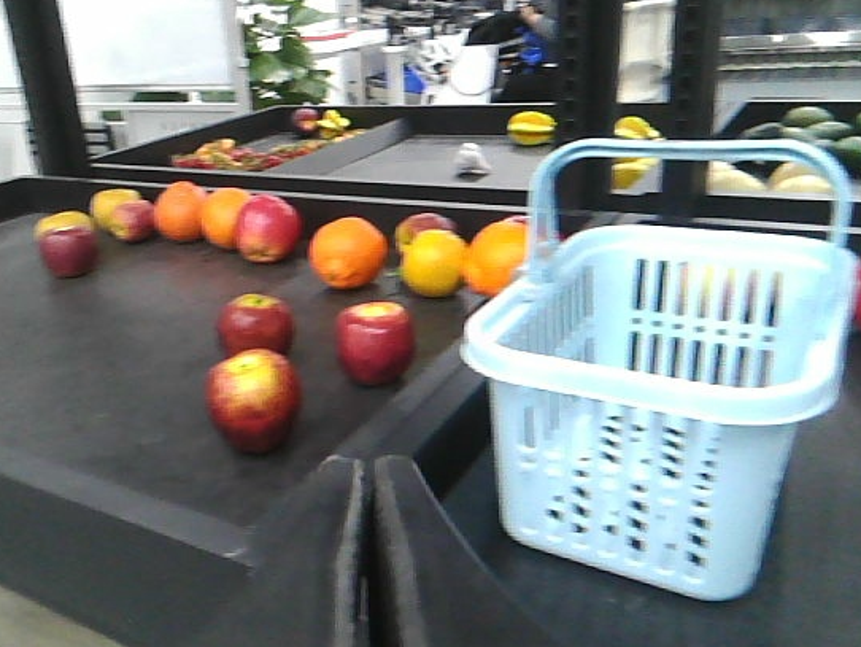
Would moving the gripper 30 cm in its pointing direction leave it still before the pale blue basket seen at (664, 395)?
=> No
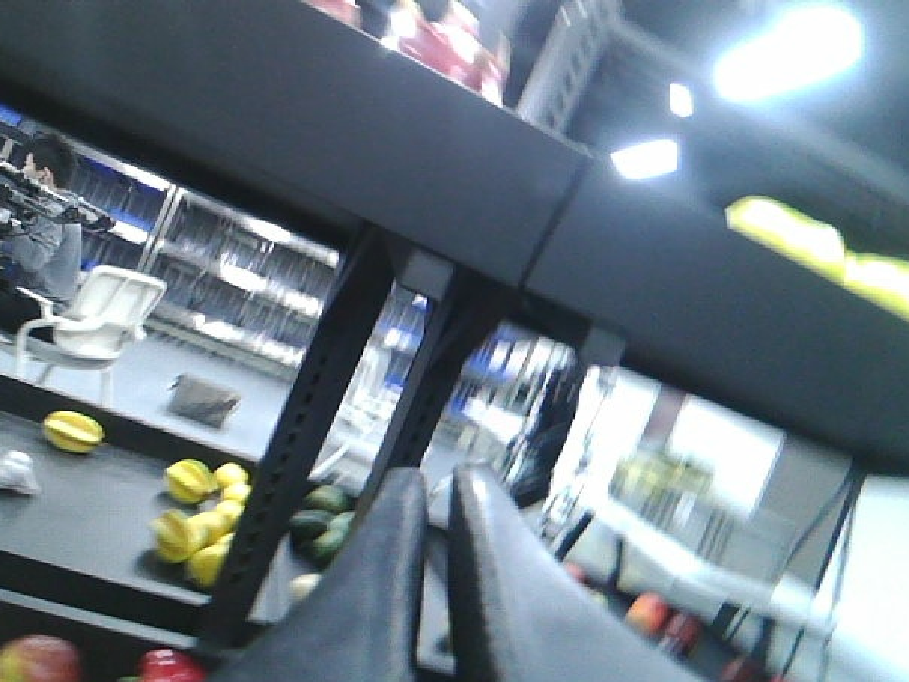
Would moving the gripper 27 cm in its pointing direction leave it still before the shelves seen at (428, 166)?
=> Yes
